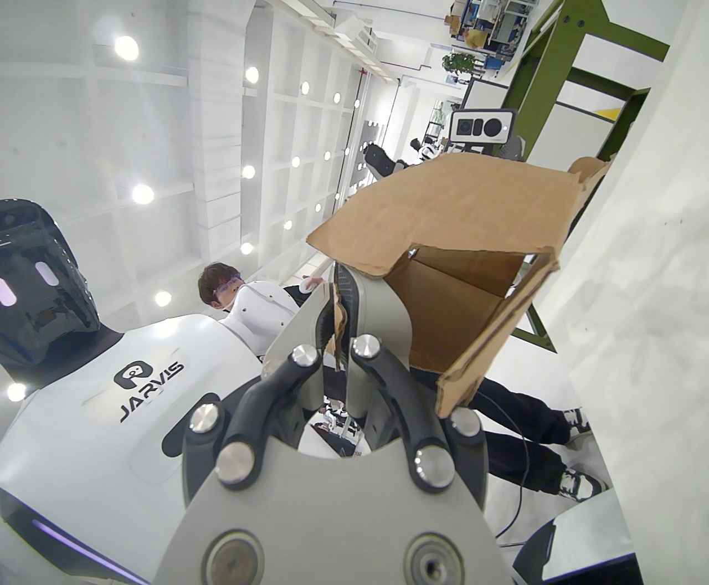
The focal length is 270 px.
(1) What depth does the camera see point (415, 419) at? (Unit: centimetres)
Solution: About 6.9 cm.
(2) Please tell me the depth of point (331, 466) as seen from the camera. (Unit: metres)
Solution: About 0.062 m.
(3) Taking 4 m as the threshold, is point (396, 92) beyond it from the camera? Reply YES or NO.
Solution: YES.
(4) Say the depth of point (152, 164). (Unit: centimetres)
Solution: About 396.5 cm.
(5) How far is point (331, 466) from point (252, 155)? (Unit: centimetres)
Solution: About 632.5 cm.
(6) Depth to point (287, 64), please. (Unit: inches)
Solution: About 216.2 in.
